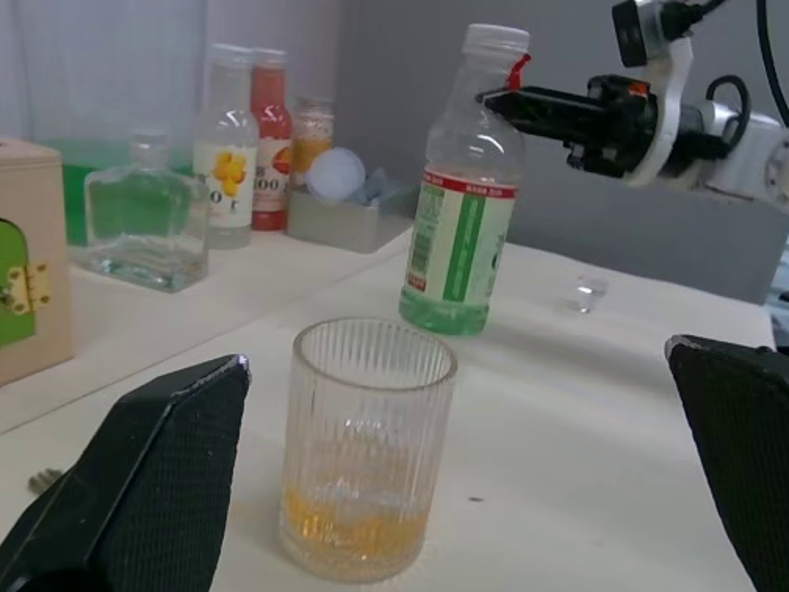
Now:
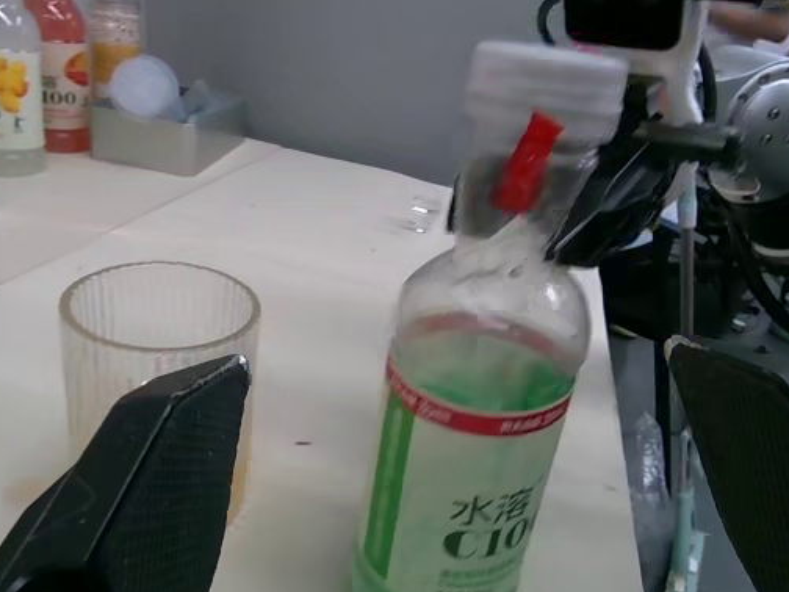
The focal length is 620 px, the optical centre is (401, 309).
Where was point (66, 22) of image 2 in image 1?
[278, 123]
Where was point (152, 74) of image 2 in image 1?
[345, 163]
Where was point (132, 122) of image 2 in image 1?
[323, 205]
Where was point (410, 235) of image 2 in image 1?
[574, 314]
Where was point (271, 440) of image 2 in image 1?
[448, 493]
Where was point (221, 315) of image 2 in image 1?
[421, 366]
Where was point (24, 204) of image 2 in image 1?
[233, 272]
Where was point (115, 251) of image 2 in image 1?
[307, 315]
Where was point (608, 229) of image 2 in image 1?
moved
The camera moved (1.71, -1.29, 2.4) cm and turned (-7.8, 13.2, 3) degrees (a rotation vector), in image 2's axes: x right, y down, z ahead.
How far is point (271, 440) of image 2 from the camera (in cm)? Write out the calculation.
Same point in image 1: (448, 493)
Lens distortion: small
With the camera's turn undone = (448, 493) rotated by (7.8, -13.2, -3) degrees = (312, 406)
Parallax in x = 312 - 271 = 41 px
Pixels from centre = 312 - 401 = -89 px
Depth = (focal length * move right - pixels from centre * move ahead) / parallax = (620 * 1.71 - (-89) * 2.4) / 41 = (1060.2 - (-213.6)) / 41 = 1273.8 / 41 = 31.1 cm
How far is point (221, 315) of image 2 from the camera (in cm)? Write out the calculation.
Same point in image 1: (421, 366)
Lens distortion: small
With the camera's turn undone = (421, 366) rotated by (7.8, -13.2, -3) degrees = (277, 284)
Parallax in x = 277 - 221 = 56 px
Pixels from centre = 277 - 401 = -124 px
Depth = (focal length * move right - pixels from centre * move ahead) / parallax = (620 * 1.71 - (-124) * 2.4) / 56 = (1060.2 - (-297.6)) / 56 = 1357.8 / 56 = 24.2 cm
